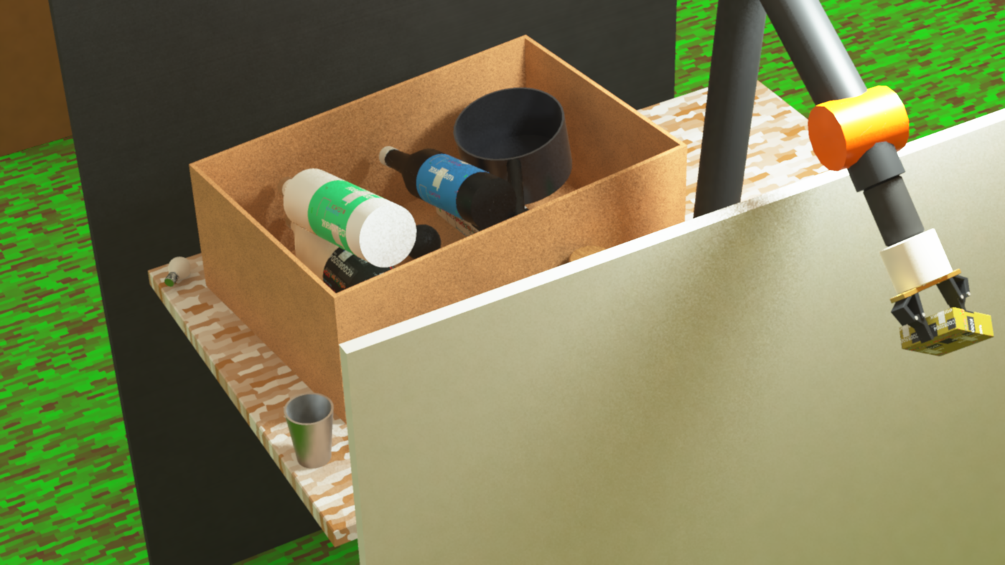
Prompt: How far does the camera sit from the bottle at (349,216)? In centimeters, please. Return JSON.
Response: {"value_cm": 285}

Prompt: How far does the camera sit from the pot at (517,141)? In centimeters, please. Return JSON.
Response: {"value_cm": 326}

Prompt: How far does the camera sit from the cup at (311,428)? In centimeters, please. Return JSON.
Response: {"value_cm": 276}

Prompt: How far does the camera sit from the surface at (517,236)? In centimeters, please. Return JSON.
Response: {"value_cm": 291}

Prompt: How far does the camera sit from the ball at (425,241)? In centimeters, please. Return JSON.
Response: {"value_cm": 314}

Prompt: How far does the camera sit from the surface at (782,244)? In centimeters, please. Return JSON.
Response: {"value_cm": 266}

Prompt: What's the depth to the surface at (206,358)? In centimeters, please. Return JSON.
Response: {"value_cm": 303}

